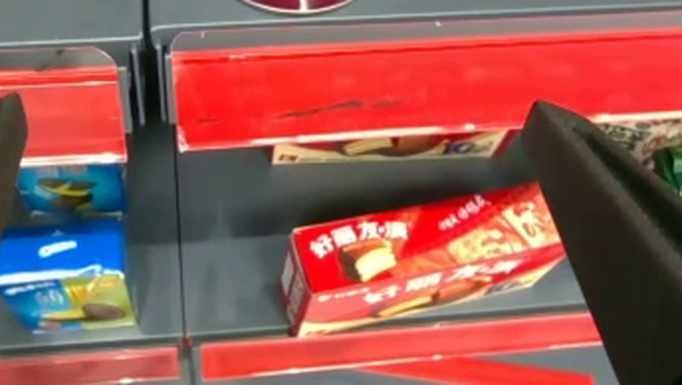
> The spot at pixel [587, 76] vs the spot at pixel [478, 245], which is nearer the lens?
The spot at pixel [587, 76]
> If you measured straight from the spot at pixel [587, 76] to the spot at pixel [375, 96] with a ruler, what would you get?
9.2 centimetres
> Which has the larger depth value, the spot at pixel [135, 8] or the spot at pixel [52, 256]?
The spot at pixel [52, 256]
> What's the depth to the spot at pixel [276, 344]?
63.0 centimetres
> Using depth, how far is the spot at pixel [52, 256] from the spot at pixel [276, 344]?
23.6 centimetres
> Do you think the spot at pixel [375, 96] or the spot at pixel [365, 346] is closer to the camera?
The spot at pixel [375, 96]
